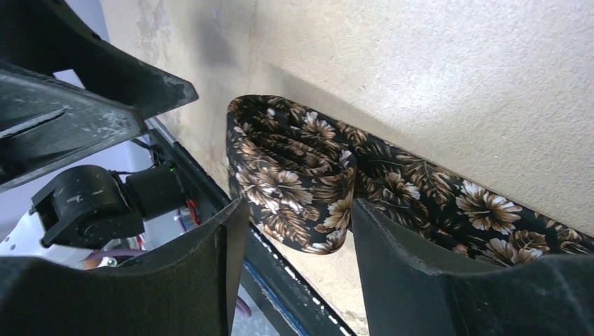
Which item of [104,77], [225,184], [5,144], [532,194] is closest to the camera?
[532,194]

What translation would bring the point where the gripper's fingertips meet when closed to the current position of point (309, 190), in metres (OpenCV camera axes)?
(0.005, -0.007, -0.004)

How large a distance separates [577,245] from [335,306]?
181mm

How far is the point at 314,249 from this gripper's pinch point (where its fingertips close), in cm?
3.5

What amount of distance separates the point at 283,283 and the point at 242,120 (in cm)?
18.6

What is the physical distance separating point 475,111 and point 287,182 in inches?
3.40

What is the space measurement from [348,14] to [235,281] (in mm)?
134

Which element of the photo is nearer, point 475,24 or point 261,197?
point 475,24

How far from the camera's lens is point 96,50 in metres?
0.204

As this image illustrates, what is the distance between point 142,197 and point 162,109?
181mm

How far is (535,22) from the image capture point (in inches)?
3.89

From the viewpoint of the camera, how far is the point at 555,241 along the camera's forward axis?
4.39 inches

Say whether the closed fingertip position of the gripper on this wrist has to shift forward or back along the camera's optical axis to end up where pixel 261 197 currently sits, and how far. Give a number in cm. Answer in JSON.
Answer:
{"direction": "forward", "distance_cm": 2.3}

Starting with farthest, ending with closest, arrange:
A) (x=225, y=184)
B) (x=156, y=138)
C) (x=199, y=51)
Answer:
1. (x=156, y=138)
2. (x=225, y=184)
3. (x=199, y=51)

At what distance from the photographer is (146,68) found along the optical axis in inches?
8.19

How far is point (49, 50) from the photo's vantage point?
7.90 inches

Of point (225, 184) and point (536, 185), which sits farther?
point (225, 184)

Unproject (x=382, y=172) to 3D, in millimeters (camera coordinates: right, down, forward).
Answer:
(43, 0, 162)

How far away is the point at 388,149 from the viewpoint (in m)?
0.153

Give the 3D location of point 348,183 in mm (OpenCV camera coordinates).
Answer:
(22, 5, 150)

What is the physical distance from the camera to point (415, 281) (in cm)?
6.5

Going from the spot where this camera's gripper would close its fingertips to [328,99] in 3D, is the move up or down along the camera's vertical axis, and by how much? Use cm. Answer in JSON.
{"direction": "up", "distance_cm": 5.8}

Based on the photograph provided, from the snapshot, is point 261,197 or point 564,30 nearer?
point 564,30

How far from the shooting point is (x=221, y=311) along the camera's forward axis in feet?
0.325

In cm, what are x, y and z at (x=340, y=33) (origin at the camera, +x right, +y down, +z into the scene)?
(2.0, -7.2, 15.6)

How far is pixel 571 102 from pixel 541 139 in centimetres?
1.5

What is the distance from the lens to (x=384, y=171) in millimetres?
162
